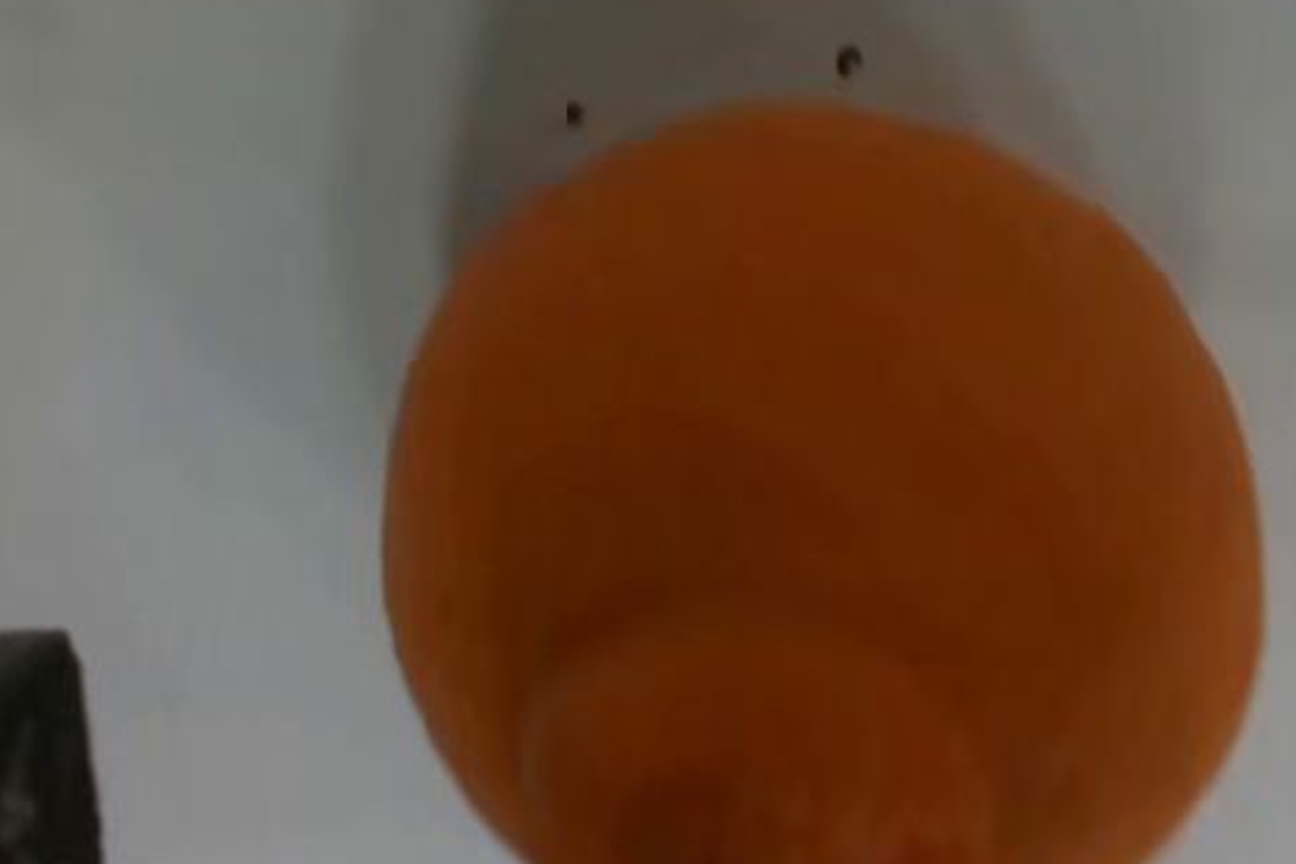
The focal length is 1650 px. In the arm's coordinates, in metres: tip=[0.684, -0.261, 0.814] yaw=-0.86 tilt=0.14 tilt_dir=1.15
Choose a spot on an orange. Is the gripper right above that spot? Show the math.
Orange: pixel (818, 535)
Where the gripper would land: (713, 752)
Gap right in the image ~ 0.008 m
Gap up in the image ~ 0.011 m
Image right, in the arm's axes = (cos(yaw), sin(yaw)) = (cos(-0.86), sin(-0.86)) = (0.652, -0.758)
Image up, in the arm's axes = (-sin(yaw), cos(yaw)) = (0.758, 0.652)
Move = gap right * image right + gap up * image up = 0.008 * (0.652, -0.758) + 0.011 * (0.758, 0.652) = (0.014, 0.001) m
Goal = tip + move = (0.684, -0.261) + (0.014, 0.001) = (0.698, -0.260) m
Distance to move = sqrt(0.014**2 + 0.001**2) = 0.014 m
Lined up (within 0.02 m)? 0.014 < 0.02, so yes
